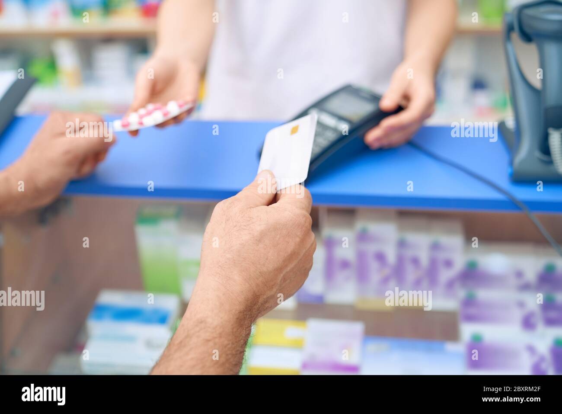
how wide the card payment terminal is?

around 8.6 cm

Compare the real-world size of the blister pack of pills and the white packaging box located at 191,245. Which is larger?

the white packaging box

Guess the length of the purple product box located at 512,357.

around 12.9 cm

